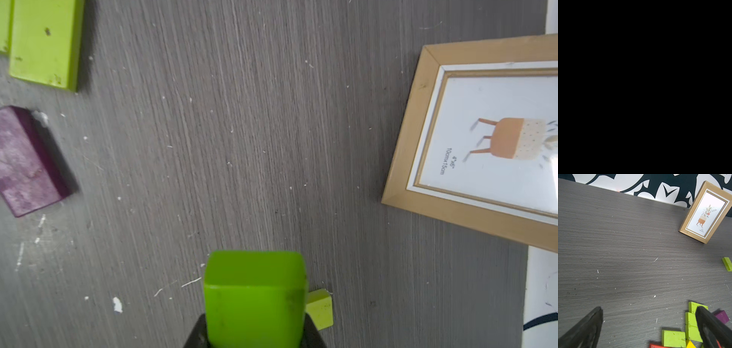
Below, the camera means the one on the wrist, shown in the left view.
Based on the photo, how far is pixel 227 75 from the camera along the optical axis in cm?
19.4

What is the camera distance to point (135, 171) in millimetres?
177

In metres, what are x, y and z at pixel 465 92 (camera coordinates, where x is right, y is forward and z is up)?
(0.152, 0.223, 0.062)

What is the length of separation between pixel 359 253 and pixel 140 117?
0.733ft

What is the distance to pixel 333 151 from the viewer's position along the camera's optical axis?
23.3 centimetres

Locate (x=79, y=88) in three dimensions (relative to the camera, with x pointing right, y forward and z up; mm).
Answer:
(-134, 161, 53)

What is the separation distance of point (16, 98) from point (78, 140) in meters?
0.04

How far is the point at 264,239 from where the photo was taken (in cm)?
21.8

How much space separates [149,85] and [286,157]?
11.6 cm

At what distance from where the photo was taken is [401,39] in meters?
0.25

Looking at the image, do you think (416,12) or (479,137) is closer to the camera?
(479,137)

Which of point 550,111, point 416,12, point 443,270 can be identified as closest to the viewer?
point 550,111

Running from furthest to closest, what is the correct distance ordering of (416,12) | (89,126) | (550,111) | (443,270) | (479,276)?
(479,276), (443,270), (416,12), (550,111), (89,126)

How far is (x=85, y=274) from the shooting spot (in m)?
0.17

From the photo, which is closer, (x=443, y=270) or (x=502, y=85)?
(x=502, y=85)

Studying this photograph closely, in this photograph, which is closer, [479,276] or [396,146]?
[396,146]

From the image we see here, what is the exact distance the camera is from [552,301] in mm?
357

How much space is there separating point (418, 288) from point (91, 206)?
322mm

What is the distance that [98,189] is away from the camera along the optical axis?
0.557 feet

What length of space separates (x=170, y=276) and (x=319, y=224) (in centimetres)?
13.2

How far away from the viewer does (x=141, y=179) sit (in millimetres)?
179

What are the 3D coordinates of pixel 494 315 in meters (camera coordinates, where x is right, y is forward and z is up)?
(0.272, 0.341, -0.168)

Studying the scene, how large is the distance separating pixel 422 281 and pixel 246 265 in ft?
0.93
